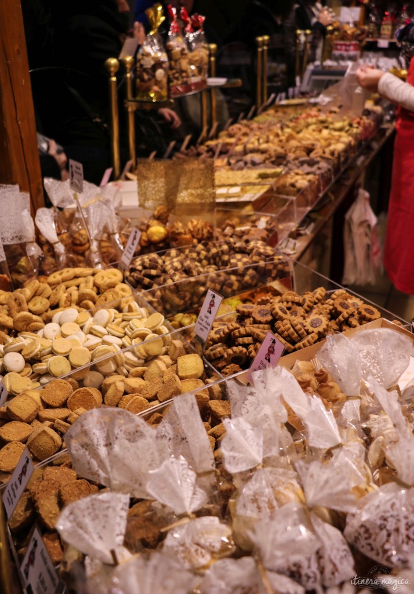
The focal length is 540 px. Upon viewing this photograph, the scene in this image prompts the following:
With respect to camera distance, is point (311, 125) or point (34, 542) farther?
point (311, 125)

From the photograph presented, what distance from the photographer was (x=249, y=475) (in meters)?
1.02

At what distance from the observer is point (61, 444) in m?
1.23

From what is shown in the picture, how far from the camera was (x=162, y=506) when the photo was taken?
0.98 meters

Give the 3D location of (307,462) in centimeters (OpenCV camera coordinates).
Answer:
(20, 32, 105)

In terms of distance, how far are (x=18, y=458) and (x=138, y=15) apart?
3.01m

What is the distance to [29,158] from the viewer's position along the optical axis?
2090 millimetres

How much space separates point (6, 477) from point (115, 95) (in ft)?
7.77

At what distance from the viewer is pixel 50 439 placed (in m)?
1.21

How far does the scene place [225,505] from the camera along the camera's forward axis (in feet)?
3.31

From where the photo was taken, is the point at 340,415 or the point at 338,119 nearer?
the point at 340,415

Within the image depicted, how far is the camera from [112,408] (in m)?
1.05

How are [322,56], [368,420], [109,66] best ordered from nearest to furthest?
1. [368,420]
2. [109,66]
3. [322,56]

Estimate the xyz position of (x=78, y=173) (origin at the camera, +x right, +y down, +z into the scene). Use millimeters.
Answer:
(-514, -495, 2152)

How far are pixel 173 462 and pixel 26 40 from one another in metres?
2.39

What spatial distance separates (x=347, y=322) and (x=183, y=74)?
2.18m

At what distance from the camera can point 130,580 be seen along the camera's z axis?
2.52ft

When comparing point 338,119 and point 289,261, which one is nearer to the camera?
point 289,261

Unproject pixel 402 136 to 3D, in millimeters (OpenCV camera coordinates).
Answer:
(1015, -831, 2789)

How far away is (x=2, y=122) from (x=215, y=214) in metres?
0.98

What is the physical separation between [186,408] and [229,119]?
3.76m

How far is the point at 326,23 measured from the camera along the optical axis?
5383 mm

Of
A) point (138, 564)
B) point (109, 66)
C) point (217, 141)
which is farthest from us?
point (217, 141)
